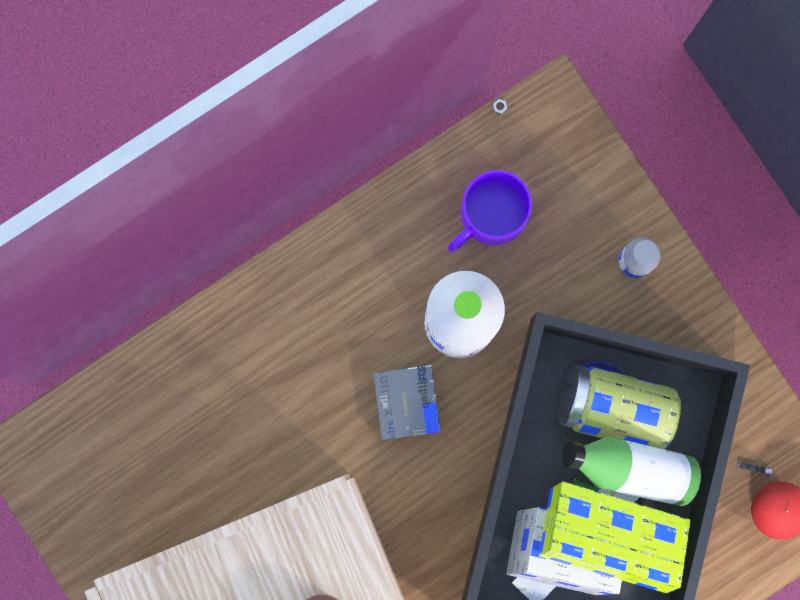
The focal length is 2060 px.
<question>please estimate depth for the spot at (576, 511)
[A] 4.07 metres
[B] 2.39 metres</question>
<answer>B</answer>
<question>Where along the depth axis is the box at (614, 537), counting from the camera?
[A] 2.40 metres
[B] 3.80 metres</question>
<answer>A</answer>
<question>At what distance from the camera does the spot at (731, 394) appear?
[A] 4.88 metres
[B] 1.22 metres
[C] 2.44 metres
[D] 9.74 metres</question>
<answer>C</answer>
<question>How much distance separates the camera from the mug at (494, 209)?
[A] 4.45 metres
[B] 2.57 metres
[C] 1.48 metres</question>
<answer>B</answer>
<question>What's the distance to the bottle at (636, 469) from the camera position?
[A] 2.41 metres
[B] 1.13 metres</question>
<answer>A</answer>
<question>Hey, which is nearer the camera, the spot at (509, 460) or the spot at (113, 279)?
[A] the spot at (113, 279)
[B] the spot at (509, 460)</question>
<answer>B</answer>
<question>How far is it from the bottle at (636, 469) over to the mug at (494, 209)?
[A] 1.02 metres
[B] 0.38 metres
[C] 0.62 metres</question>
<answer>B</answer>
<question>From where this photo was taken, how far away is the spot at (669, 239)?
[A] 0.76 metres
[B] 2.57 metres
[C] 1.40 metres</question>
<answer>B</answer>
